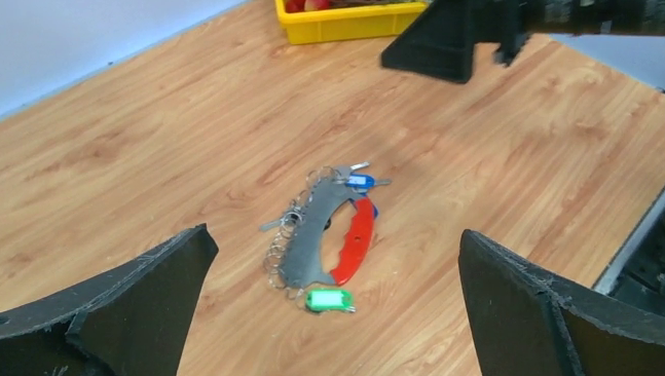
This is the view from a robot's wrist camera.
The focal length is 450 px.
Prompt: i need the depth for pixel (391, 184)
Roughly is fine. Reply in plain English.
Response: I'd estimate 56 centimetres.

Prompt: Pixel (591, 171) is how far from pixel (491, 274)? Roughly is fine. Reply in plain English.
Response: They're about 55 centimetres apart.

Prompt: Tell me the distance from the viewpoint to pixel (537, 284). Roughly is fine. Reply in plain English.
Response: Estimated at 10 centimetres.

